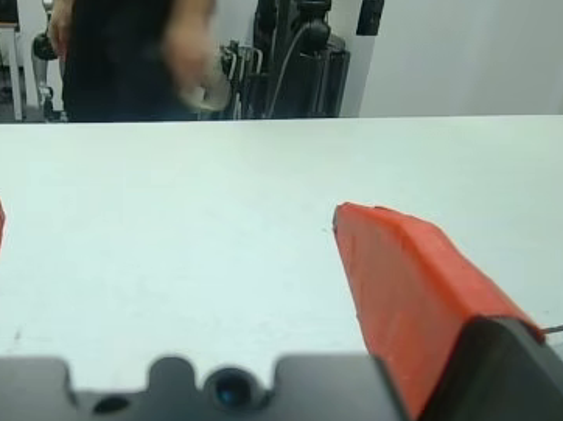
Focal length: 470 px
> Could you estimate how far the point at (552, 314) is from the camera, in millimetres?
326 millimetres
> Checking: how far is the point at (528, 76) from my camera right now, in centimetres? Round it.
307 centimetres
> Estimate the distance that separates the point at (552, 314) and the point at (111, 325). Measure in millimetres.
269 millimetres
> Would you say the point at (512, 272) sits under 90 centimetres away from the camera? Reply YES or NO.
YES
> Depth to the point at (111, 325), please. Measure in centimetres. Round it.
24 centimetres
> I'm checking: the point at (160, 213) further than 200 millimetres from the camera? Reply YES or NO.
YES
